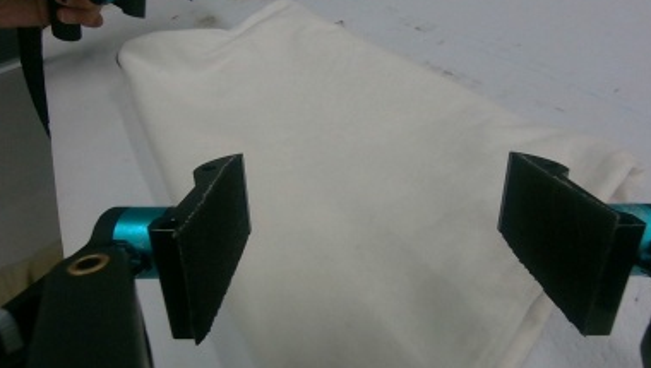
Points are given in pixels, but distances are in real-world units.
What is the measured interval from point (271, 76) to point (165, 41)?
0.413 ft

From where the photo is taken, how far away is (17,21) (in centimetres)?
32.9

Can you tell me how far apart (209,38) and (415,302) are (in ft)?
1.023

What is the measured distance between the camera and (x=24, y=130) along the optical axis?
68.58 inches

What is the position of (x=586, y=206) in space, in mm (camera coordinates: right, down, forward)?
(53, 4, 73)

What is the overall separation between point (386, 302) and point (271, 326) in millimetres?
47

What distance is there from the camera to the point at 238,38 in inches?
13.53

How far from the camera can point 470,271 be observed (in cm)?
15.1

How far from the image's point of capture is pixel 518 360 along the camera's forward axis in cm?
12.8

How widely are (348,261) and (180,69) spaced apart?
0.812 ft

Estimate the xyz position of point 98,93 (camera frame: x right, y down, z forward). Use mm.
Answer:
(-199, -80, 330)

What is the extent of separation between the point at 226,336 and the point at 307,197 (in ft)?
0.249

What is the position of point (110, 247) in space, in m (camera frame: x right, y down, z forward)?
(-0.040, 0.012, 0.071)

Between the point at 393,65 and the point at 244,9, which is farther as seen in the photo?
the point at 244,9

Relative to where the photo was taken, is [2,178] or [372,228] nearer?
[372,228]

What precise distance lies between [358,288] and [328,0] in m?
0.332

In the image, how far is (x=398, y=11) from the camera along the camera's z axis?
34.0 centimetres

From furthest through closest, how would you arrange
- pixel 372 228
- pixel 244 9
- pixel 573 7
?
pixel 244 9 > pixel 573 7 > pixel 372 228

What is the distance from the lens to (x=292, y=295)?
0.519 feet

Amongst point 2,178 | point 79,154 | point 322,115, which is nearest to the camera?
point 322,115

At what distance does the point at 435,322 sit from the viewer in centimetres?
14.0

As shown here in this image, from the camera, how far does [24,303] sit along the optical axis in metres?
0.065
